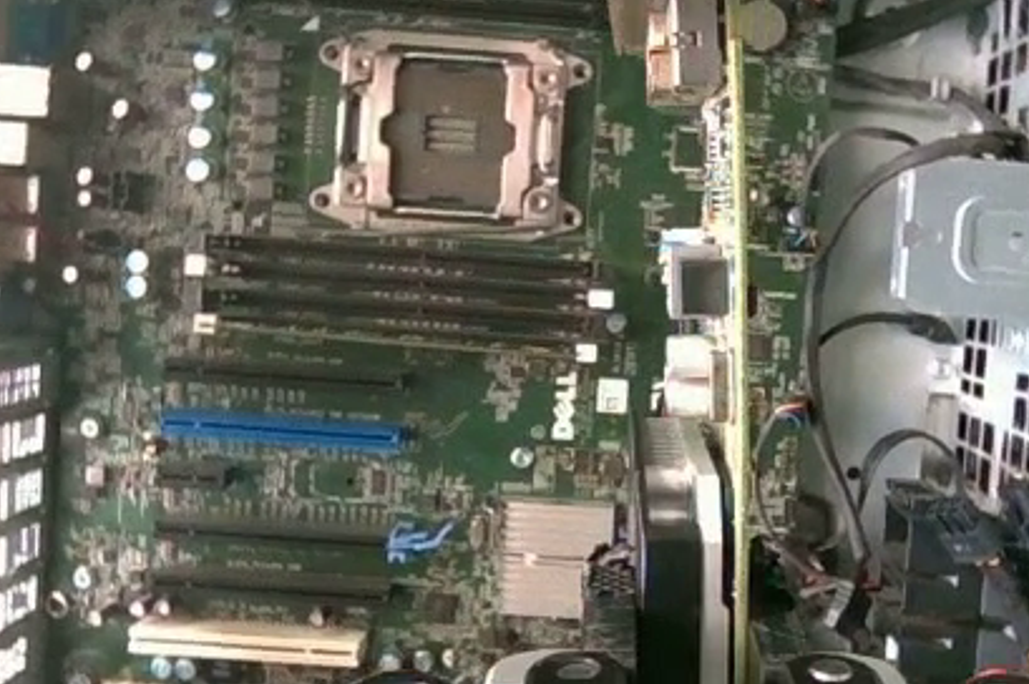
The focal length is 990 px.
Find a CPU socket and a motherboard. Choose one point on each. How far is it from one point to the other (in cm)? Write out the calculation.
CPU socket: pixel (451, 121), depth: about 37.5 cm
Motherboard: pixel (378, 242), depth: about 37.5 cm
Gap across the image: about 5.3 cm
Depth gap = 37.5 - 37.5 = 0.0 cm
Total distance = sqrt(gap across the image^2 + depth gap^2) = sqrt(5.3^2 + 0.0^2) = 5.3 cm
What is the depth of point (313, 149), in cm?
37.5
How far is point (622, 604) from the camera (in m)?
0.136
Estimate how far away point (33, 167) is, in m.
0.354
